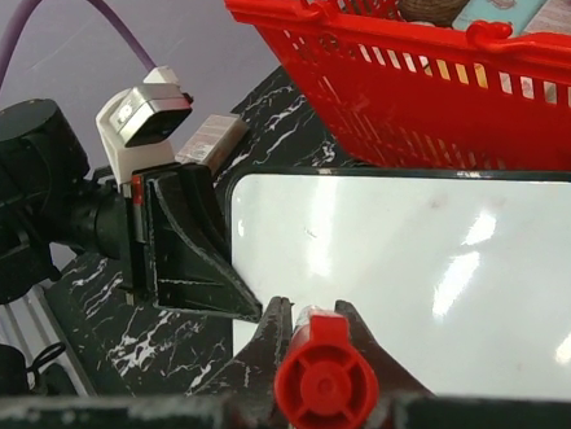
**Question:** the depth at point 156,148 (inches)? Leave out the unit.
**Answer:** 15.1

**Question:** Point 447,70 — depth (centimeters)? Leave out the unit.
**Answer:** 35.3

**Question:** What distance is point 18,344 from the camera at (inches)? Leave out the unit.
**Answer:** 27.9

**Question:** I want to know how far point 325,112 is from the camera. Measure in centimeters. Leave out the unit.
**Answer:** 56.6

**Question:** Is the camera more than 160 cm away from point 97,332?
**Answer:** No

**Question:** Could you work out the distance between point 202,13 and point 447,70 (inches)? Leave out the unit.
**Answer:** 20.5

